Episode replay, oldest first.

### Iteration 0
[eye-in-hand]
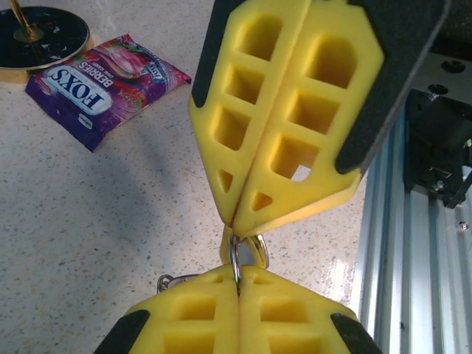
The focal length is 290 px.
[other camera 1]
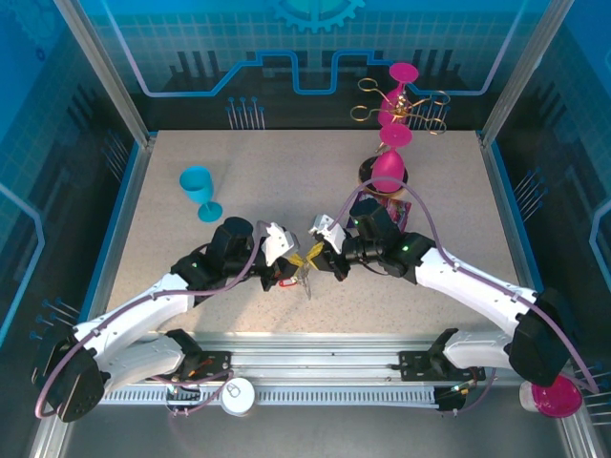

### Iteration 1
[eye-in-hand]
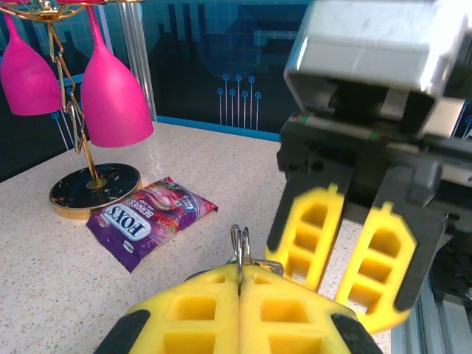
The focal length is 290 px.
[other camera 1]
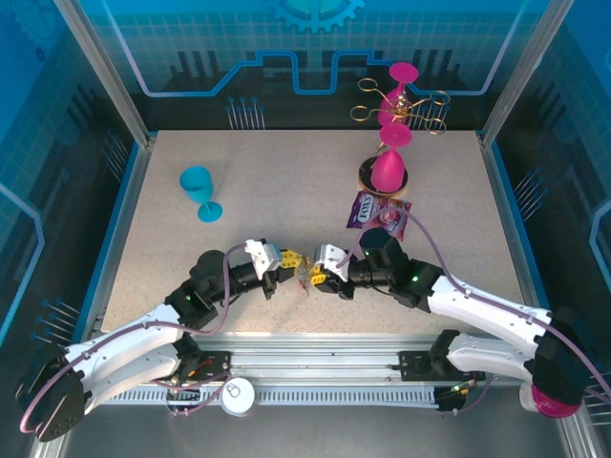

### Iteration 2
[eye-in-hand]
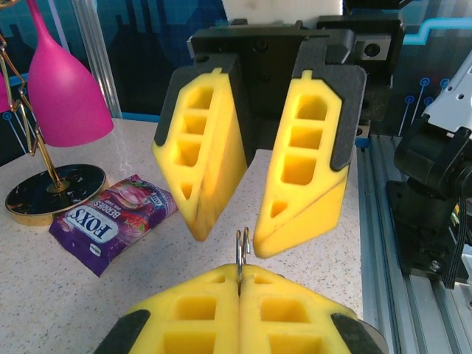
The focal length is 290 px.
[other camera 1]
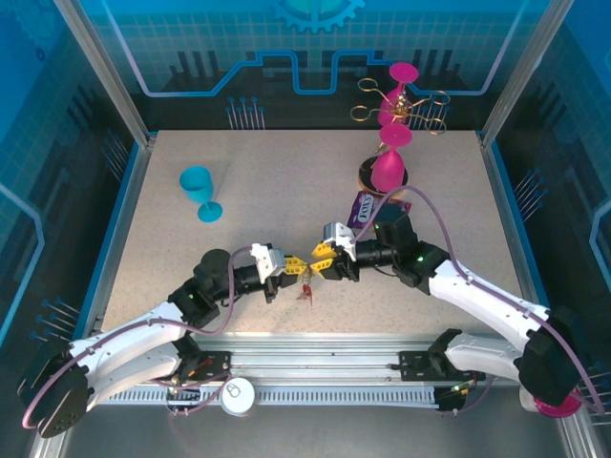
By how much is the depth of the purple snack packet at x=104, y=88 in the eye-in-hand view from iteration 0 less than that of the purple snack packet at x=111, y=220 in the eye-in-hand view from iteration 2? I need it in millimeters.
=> 60 mm.
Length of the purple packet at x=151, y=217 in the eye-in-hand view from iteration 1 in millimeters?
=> Roughly 152 mm.
